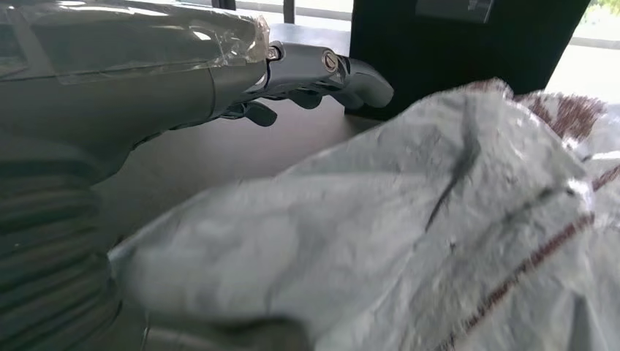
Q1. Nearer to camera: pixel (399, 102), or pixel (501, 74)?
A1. Pixel (501, 74) is closest.

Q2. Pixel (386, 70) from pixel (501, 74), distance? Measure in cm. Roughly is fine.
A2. The distance is about 9 cm.

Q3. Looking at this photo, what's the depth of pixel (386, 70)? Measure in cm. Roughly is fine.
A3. Pixel (386, 70) sits about 27 cm away.

